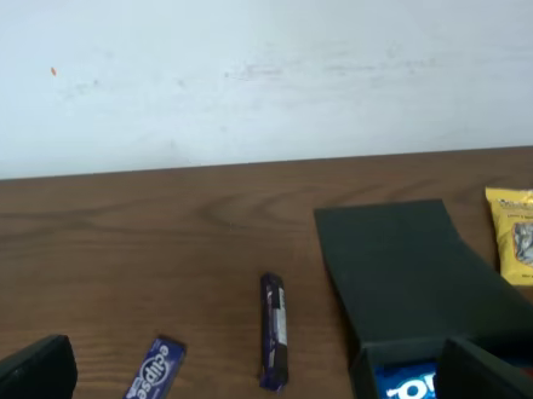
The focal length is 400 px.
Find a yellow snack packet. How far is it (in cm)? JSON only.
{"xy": [532, 212], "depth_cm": 54.8}
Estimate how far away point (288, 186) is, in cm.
62.9
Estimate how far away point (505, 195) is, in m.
0.58
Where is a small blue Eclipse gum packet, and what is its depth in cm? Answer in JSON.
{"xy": [147, 392], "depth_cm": 42.2}
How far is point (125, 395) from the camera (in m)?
0.42
